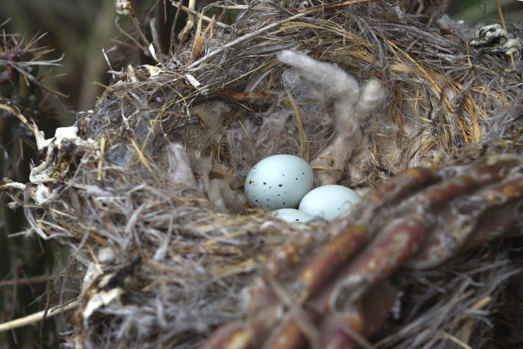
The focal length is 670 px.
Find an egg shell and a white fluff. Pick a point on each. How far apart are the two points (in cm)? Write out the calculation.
Egg shell: pixel (278, 182), depth: about 16.2 cm
White fluff: pixel (342, 109), depth: about 17.5 cm
Difference in the image plane: about 2.6 cm
Depth difference = 17.5 - 16.2 = 1.3 cm
Distance = sqrt(difference in the image plane^2 + depth difference^2) = sqrt(2.6^2 + 1.3^2) = 2.9 cm
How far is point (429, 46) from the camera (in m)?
0.17
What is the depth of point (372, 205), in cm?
11.9
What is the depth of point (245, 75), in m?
0.17
